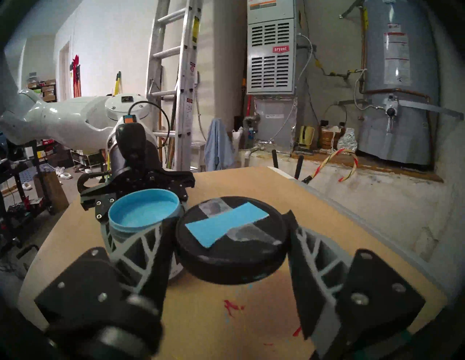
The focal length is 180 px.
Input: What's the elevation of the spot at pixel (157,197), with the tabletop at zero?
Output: ~7.6 cm
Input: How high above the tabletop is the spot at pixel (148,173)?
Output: ~8.4 cm
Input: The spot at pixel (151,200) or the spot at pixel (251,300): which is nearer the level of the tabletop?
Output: The spot at pixel (251,300)
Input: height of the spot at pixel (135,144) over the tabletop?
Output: ~12.4 cm
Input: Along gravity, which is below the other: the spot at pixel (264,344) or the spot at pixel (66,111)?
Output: The spot at pixel (264,344)
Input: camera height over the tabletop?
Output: ~16.6 cm
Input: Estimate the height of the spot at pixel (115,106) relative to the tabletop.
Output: ~16.9 cm
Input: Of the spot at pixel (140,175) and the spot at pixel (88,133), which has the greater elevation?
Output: The spot at pixel (88,133)
